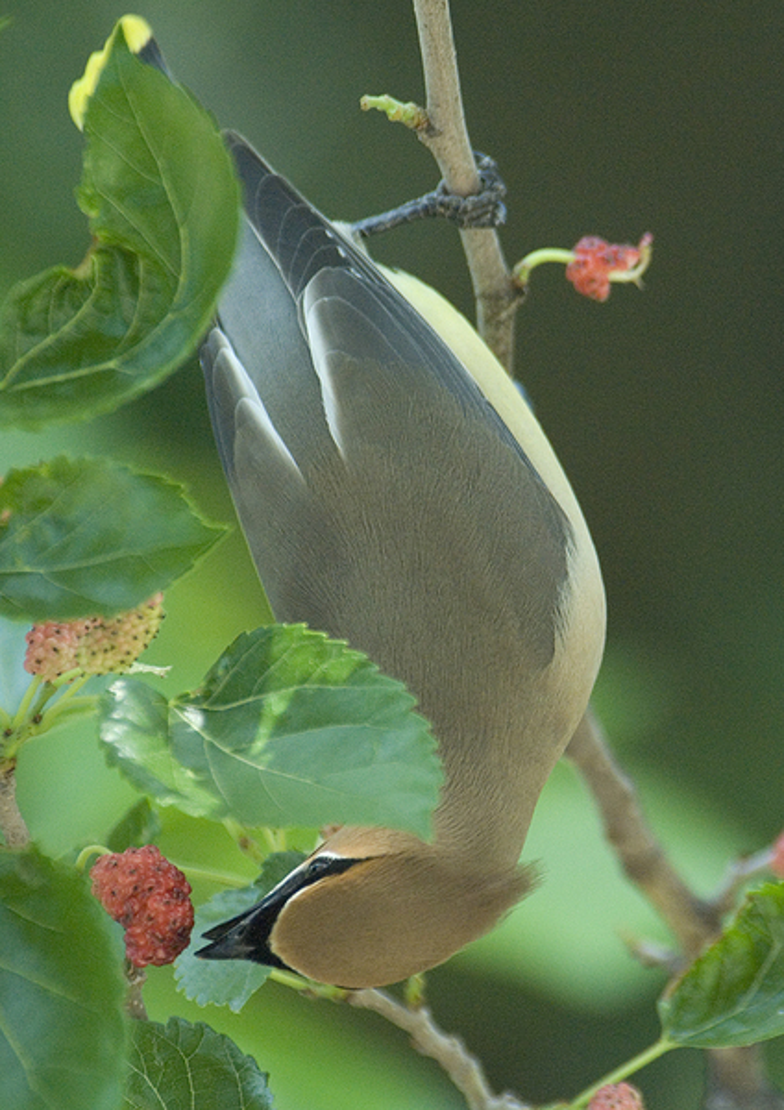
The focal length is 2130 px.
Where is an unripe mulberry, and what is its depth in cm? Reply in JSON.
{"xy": [93, 642], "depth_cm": 33.8}
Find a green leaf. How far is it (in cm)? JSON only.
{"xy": [307, 737], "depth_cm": 30.6}
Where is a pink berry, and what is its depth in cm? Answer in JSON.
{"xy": [145, 903], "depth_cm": 36.3}
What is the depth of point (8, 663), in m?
0.36
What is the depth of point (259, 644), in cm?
31.8
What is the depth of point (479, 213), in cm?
53.5
